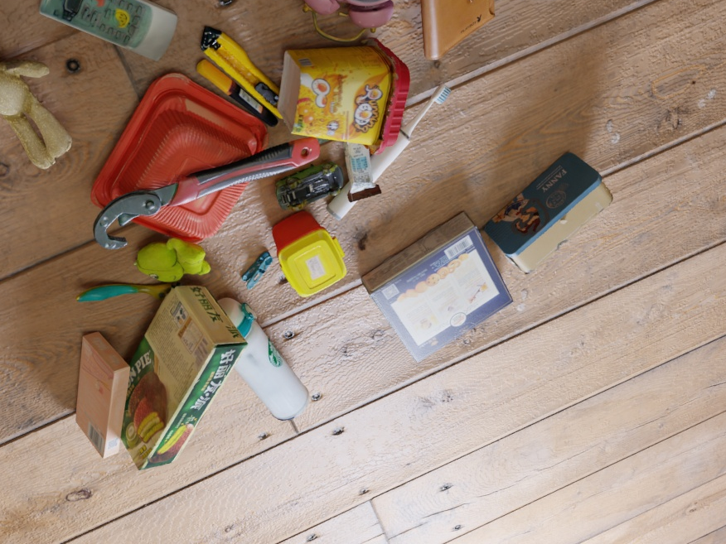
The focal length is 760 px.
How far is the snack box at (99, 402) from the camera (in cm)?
102.5
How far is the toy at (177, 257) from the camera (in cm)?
95.4
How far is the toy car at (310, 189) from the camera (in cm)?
97.0
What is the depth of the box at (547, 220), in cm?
108.8
